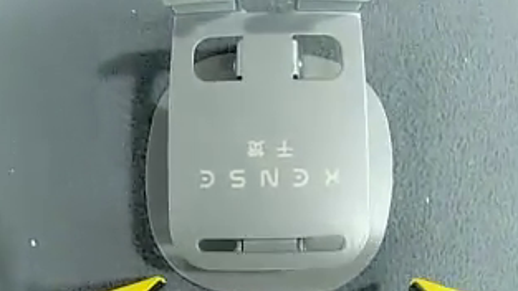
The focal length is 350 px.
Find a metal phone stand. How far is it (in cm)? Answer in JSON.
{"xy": [270, 111], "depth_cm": 9.9}
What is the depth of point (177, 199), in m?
0.097
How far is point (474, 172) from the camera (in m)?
0.118
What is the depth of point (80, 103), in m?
0.114
